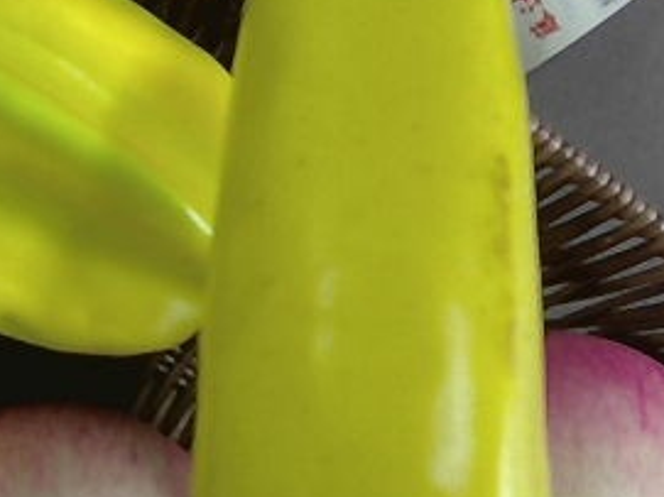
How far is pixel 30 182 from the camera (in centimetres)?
20.3

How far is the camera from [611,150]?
0.289 meters

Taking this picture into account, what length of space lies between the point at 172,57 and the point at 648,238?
0.356ft

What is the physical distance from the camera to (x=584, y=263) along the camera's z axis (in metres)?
0.259

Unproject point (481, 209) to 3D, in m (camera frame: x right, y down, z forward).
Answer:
(0.015, -0.004, 0.112)

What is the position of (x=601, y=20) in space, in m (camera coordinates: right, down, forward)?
(0.065, -0.055, 0.275)

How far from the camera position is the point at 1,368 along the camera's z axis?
0.266 metres

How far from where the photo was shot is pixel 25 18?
0.690 feet

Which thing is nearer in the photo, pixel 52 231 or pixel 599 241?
pixel 52 231

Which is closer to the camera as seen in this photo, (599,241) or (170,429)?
(599,241)

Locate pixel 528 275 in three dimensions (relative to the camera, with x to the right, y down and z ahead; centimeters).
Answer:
(1.9, 0.3, 11.5)

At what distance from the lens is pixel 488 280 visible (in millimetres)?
110

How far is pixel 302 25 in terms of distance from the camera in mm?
124

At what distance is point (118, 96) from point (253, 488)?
11.8cm

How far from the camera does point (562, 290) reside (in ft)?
0.877

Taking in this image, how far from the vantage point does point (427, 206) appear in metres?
0.110

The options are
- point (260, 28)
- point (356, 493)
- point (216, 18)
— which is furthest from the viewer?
point (216, 18)

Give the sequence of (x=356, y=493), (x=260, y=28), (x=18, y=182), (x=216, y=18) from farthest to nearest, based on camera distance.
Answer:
(x=216, y=18), (x=18, y=182), (x=260, y=28), (x=356, y=493)

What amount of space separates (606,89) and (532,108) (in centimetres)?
1.9

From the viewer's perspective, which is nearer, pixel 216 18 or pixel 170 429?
pixel 216 18

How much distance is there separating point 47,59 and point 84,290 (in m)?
0.043

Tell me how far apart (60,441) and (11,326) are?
1.01 inches

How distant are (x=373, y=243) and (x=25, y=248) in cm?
11.4
